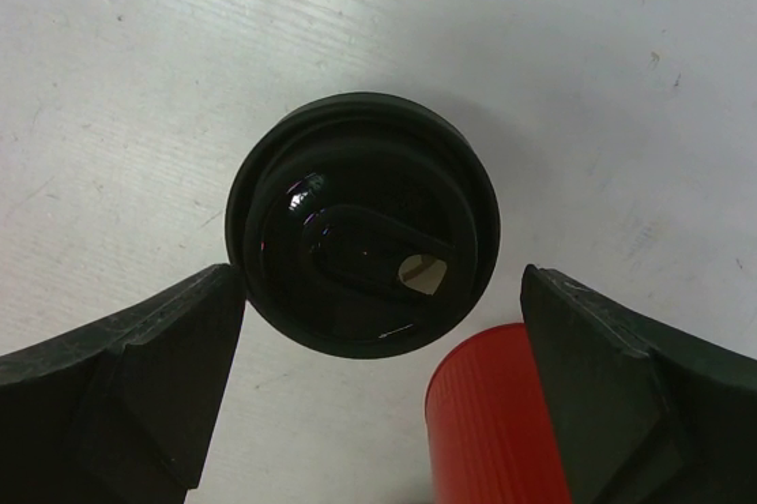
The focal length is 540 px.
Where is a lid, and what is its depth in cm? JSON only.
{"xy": [364, 210], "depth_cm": 15.4}
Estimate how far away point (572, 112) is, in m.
0.255
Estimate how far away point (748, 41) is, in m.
0.245
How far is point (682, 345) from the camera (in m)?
0.086
